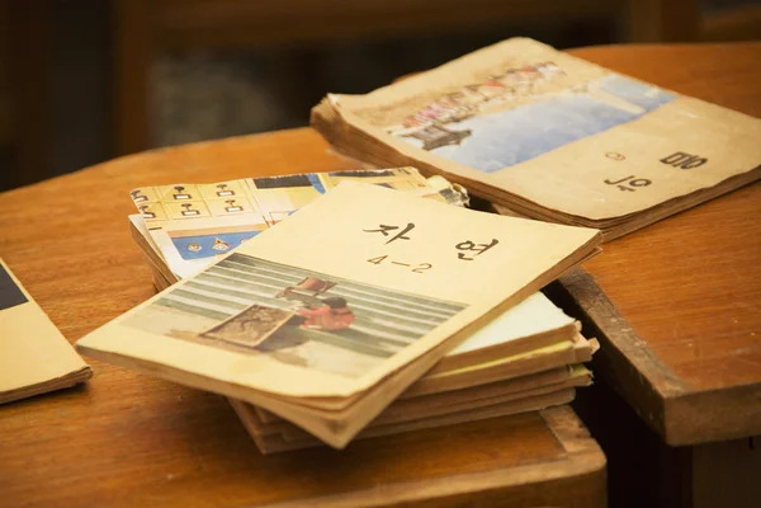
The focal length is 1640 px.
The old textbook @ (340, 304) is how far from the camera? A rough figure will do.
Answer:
Around 0.71 m
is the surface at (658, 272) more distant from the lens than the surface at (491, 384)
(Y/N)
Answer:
Y
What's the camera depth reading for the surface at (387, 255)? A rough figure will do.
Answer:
Around 0.76 m
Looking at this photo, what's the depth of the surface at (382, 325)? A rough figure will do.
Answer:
Around 0.69 m
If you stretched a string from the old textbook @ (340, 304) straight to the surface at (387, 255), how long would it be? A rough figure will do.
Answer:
Around 0.05 m
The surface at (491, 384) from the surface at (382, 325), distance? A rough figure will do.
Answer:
Around 0.05 m
